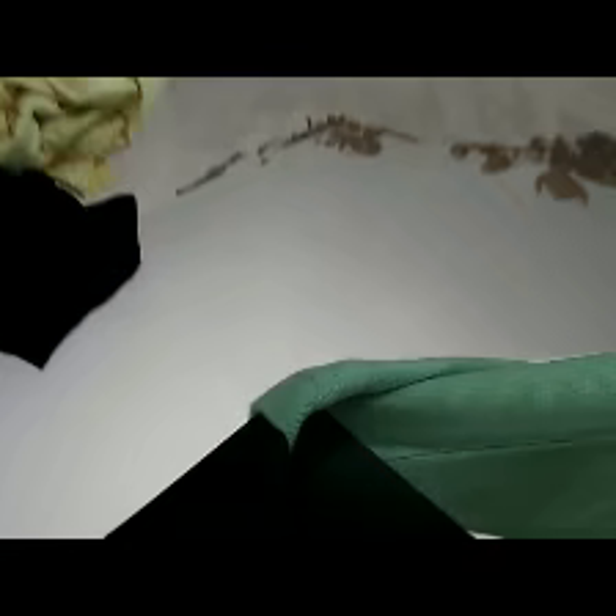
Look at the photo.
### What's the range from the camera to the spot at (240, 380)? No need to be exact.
~615 millimeters

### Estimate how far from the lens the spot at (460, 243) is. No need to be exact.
~656 millimeters

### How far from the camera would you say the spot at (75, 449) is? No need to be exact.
~589 millimeters

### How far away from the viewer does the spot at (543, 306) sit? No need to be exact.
~635 millimeters

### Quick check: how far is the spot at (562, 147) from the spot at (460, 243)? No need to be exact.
~166 millimeters

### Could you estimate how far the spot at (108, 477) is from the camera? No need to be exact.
~584 millimeters

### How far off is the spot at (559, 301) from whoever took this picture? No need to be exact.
~637 millimeters

